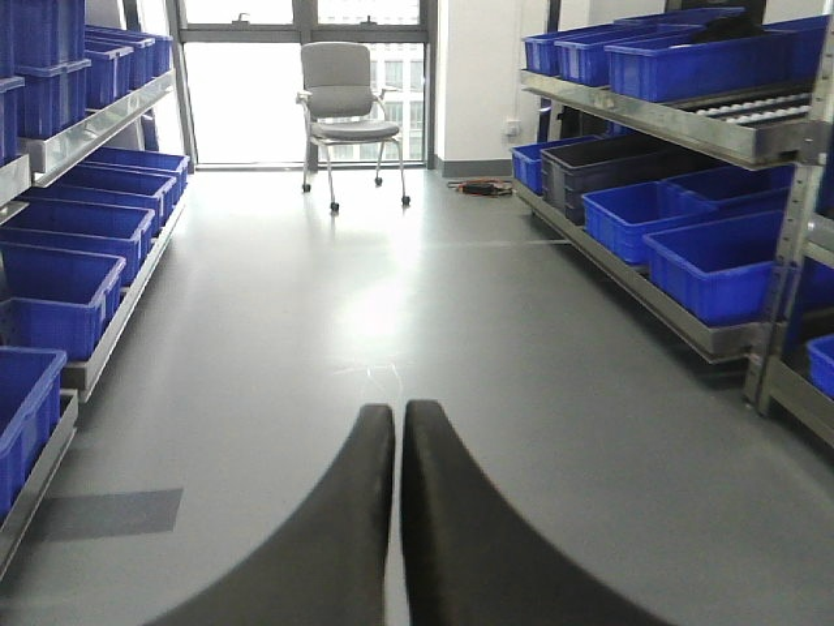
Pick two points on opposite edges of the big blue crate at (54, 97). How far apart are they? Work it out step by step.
Physical span ≈ 15.6 cm
Edge pixels: (54, 67), (55, 134)
Span in pixels = √((55 − 54)² + (134 − 67)²) = 67 px
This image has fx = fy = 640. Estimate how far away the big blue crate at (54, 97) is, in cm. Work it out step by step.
Depth = focal length × physical span / span in pixels = 640 × 15.6 / 67 = 149.0 cm
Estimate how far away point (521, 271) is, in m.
2.76
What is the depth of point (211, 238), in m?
3.21
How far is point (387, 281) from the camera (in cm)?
268.7
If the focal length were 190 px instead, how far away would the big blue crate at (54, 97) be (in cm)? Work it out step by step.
Depth = focal length × physical span / span in pixels = 190 × 15.6 / 67 = 44.2 cm
